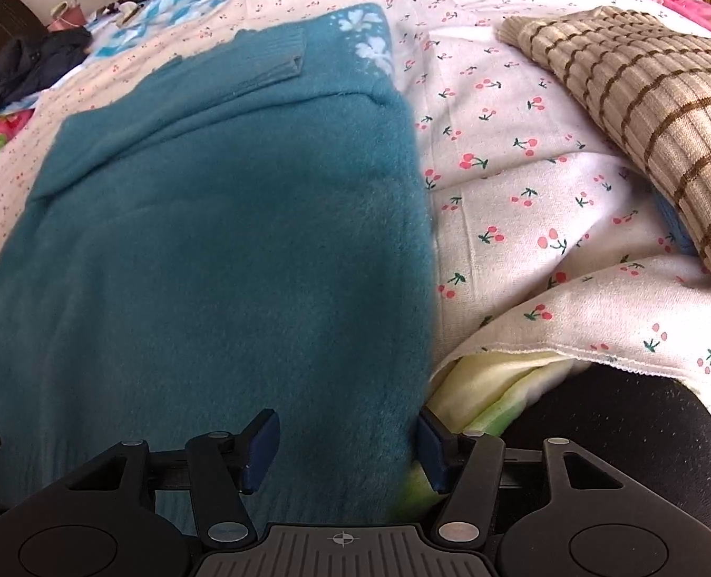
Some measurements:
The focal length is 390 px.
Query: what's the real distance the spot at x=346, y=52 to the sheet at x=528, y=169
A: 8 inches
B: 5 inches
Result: A
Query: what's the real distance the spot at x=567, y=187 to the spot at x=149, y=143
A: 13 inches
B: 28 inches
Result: A
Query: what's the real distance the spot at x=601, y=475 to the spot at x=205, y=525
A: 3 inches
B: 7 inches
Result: A
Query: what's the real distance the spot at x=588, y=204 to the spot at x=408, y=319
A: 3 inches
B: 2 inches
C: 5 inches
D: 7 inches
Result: C
